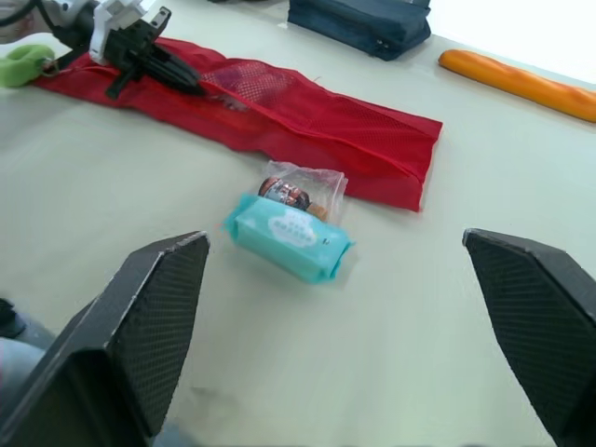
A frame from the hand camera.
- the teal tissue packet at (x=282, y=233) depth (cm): 27.7
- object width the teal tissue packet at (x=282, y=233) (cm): 4.6
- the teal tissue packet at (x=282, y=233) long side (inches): 3.7
